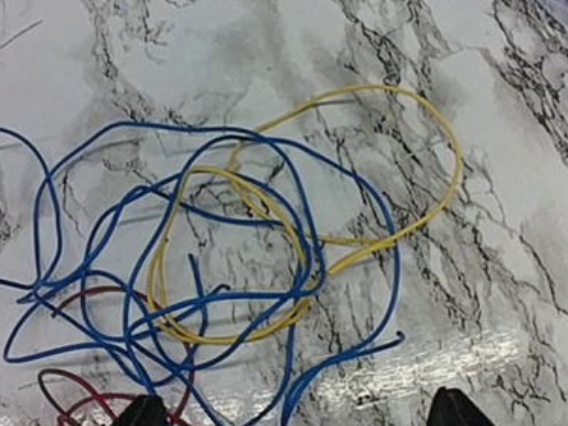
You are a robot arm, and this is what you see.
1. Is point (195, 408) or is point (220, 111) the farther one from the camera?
point (220, 111)
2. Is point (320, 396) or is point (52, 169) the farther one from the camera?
point (52, 169)
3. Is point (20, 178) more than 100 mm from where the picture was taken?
yes
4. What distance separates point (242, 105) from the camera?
about 236 mm
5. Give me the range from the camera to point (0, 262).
about 211 mm
